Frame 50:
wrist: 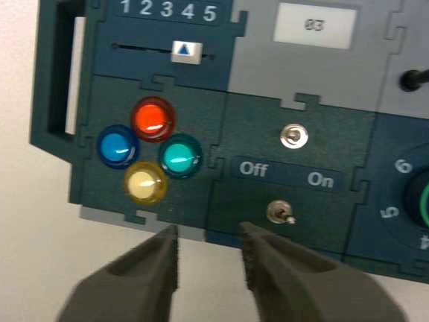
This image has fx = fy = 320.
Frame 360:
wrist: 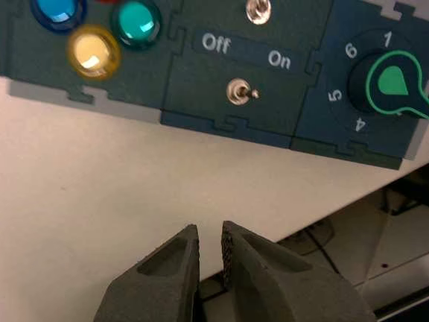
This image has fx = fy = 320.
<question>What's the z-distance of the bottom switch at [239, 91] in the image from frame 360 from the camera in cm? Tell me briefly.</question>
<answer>The depth of the bottom switch at [239, 91] in the image from frame 360 is 23.6 cm.</answer>
